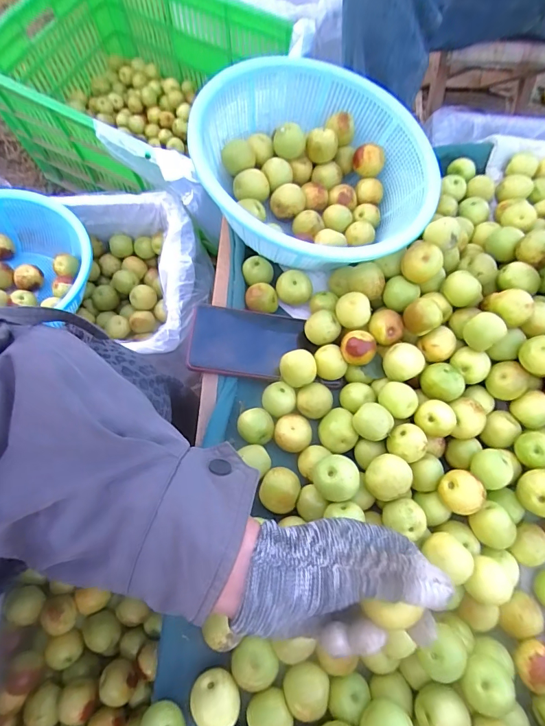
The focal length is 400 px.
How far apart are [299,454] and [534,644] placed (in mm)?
240

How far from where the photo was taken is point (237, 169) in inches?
18.41

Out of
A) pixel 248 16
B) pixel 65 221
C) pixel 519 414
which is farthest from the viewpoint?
pixel 248 16

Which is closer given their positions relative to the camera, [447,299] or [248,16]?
[447,299]

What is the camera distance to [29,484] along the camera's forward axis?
0.195 meters

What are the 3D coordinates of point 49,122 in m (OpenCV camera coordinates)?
(-0.412, -0.443, 0.733)

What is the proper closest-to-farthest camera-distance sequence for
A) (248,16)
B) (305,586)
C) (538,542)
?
1. (305,586)
2. (538,542)
3. (248,16)

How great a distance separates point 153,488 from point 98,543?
0.128 ft

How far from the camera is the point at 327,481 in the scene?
335 millimetres

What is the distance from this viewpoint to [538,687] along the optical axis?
31.0cm

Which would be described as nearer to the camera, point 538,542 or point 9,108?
point 538,542

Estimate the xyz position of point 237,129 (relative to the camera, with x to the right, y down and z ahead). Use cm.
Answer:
(-4.3, -29.2, 49.7)

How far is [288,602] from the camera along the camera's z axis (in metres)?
0.209

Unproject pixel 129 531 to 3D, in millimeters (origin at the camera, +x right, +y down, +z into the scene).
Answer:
(-75, 88, 208)

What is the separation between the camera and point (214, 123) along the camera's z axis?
464mm

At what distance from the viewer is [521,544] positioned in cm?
35.2

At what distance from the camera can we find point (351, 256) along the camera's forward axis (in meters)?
0.395

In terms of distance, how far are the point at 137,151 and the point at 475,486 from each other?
25.91 inches

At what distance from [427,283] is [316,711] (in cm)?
38.5

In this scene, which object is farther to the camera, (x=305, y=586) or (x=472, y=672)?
(x=472, y=672)

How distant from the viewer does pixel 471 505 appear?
1.098ft

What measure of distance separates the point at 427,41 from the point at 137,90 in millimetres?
628

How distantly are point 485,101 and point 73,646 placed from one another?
56.82 inches
